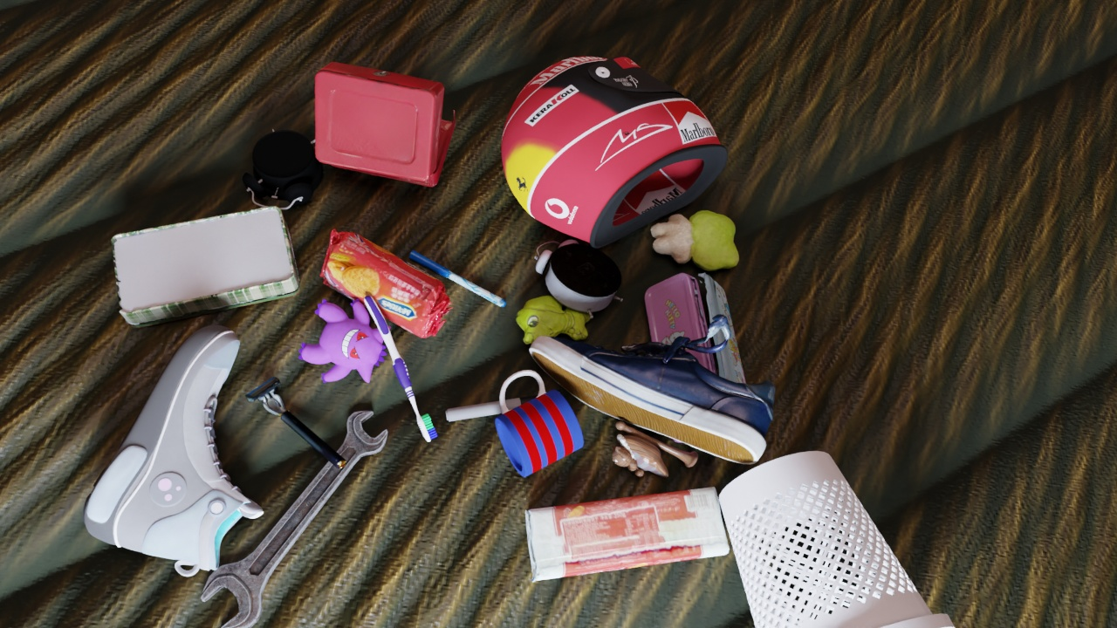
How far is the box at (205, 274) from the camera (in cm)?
98.2
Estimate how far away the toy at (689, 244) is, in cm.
107.9
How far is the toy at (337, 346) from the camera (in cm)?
95.4
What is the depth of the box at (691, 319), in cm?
100.6
